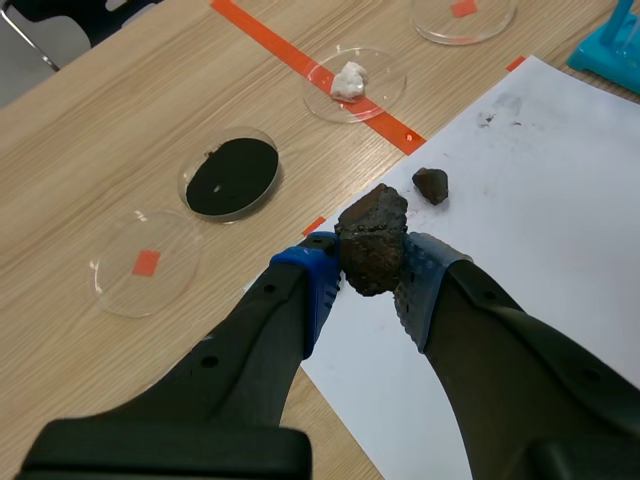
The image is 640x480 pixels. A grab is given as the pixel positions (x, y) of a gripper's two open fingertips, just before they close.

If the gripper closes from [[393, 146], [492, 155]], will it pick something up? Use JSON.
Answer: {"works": false, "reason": "misses"}

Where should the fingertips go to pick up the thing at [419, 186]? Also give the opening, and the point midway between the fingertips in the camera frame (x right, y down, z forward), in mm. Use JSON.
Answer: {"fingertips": [[397, 188], [463, 190]], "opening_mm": 45, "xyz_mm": [74, -41, 275]}

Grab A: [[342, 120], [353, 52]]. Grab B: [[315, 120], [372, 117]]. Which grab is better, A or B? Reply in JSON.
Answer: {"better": "A", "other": "misses"}

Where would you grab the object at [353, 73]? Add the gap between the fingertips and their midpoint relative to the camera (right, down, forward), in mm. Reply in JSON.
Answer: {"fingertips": [[322, 85], [377, 83]], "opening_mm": 47, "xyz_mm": [22, -139, 334]}

